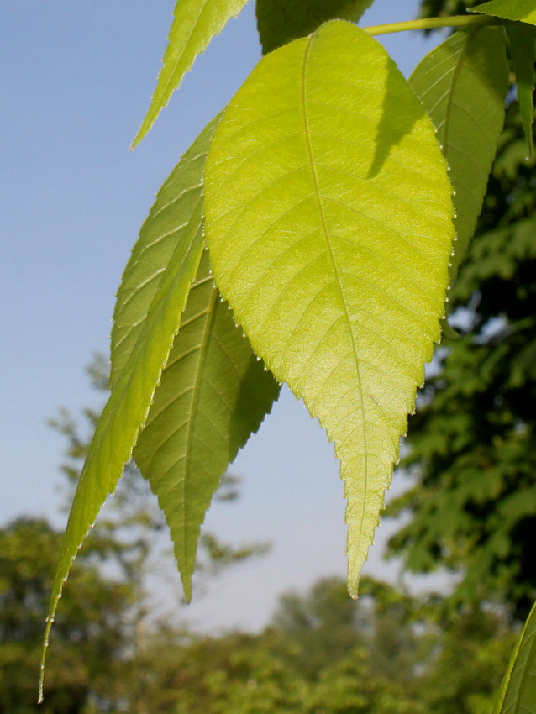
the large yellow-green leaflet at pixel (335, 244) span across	0.048 meters
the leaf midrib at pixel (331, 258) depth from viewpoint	0.222 meters
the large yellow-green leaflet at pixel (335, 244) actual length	0.111 meters
